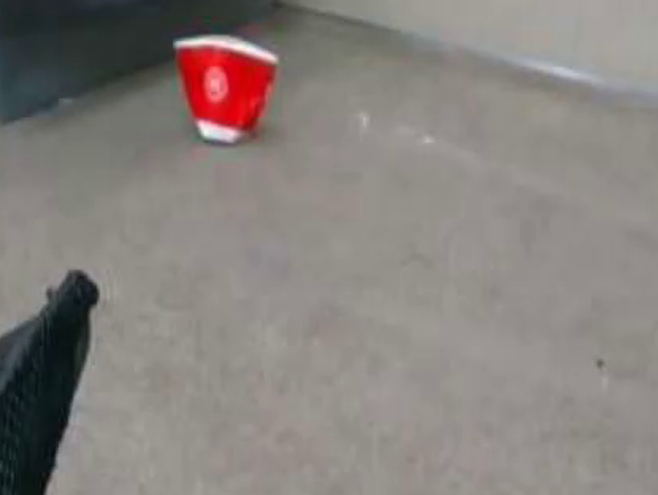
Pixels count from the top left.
<question>In this picture, how far from the camera is pixel [376, 433]?</question>
<answer>25.9 inches</answer>
<question>66 inches — is pixel [522, 159] closer than that to the camera?</question>
<answer>yes</answer>
<question>Report the depth value at pixel [546, 145].</question>
<answer>47.2 inches</answer>
<question>Could you estimate how far pixel [34, 46] is from the camera?</question>
<answer>45.2 inches</answer>
<question>How far back from the lens is pixel [224, 126]?</question>
<answer>44.5 inches</answer>
<question>I'm checking: pixel [408, 40] further than 30 inches from the camera?</question>
<answer>yes</answer>
<question>how far away is pixel [118, 62] from the camera in this shot</question>
<answer>51.3 inches</answer>
